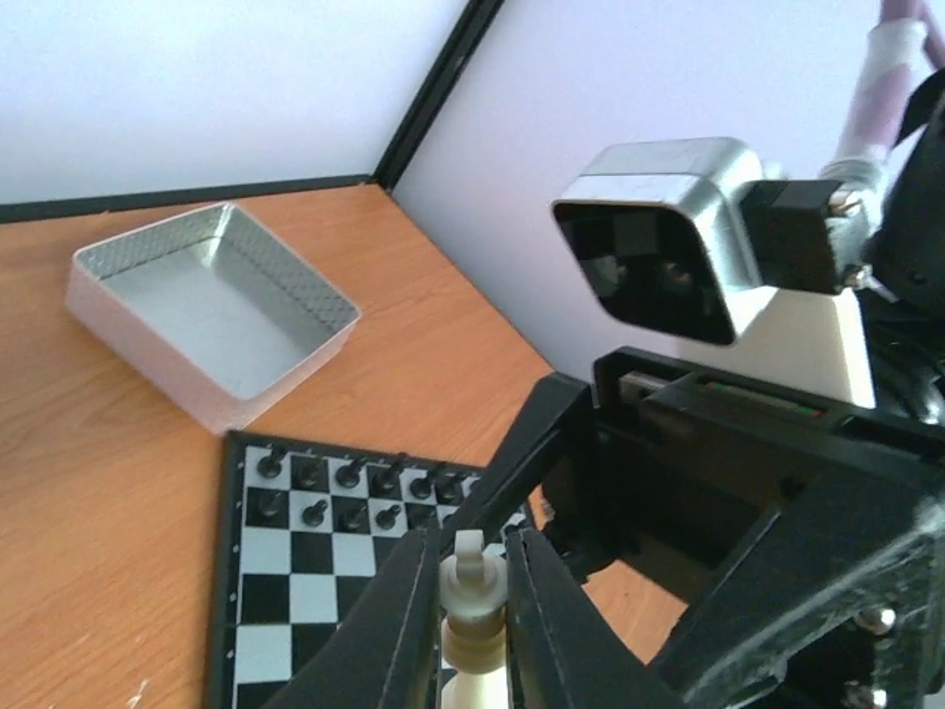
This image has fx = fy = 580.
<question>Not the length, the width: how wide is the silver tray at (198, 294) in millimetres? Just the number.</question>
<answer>183</answer>
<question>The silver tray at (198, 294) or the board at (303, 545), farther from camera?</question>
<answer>silver tray</answer>
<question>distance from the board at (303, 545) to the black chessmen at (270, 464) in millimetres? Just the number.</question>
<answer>64</answer>
